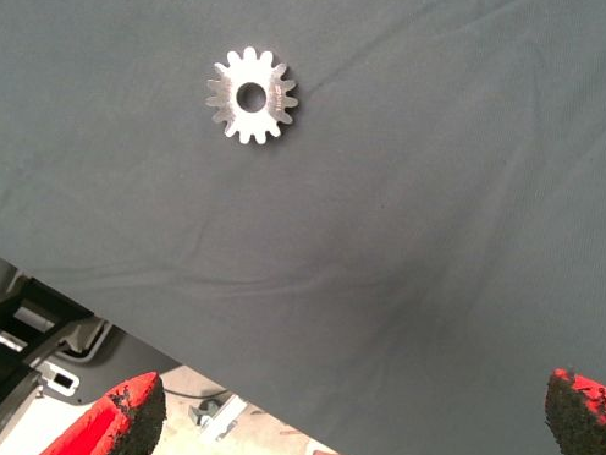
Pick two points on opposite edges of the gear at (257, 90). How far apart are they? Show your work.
Physical span ≈ 5.1 cm
Edges: (220, 122), (287, 66)
Span in the image = √((287 - 220)² + (122 - 66)²) = 87 px
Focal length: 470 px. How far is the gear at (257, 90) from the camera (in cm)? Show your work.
Distance from the camera = focal length · physical span / span in the image = 470 · 5.1 / 87 = 27.6 cm
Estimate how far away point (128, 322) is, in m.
0.341
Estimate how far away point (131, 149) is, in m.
0.290
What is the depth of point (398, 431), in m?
0.379
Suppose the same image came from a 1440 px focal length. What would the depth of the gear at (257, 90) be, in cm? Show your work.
Distance from the camera = focal length · physical span / span in the image = 1440 · 5.1 / 87 = 84.4 cm
